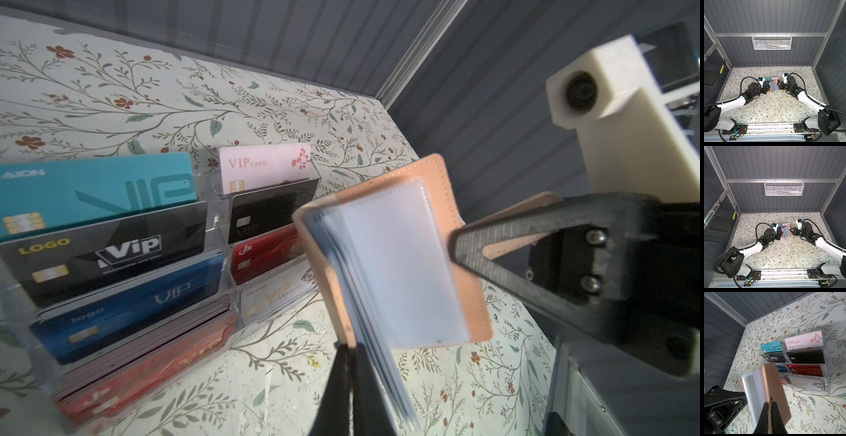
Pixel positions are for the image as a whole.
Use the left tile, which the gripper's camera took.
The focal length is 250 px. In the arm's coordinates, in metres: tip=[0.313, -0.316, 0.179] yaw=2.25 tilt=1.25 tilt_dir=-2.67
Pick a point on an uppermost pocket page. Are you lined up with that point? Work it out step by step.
Uppermost pocket page: at (401, 264)
Going straight down, the gripper lands at: (240, 408)
Gap right in the image ≈ 0.027 m
Gap up in the image ≈ 0.043 m
Image right, in the arm's axes = (cos(yaw), sin(yaw)) = (cos(2.25), sin(2.25)) = (-0.628, 0.778)
Image up, in the arm's axes = (-sin(yaw), cos(yaw)) = (-0.778, -0.628)
Move = gap right × image right + gap up × image up = 0.027 × (-0.628, 0.778) + 0.043 × (-0.778, -0.628) = (-0.050, -0.006) m
New position = tip + move = (0.313, -0.316) + (-0.050, -0.006) = (0.263, -0.322) m
Length of the move = √((-0.050)² + (-0.006)²) = 0.050 m
Lined up (within 0.02 m)? 0.050 ≥ 0.02, so no
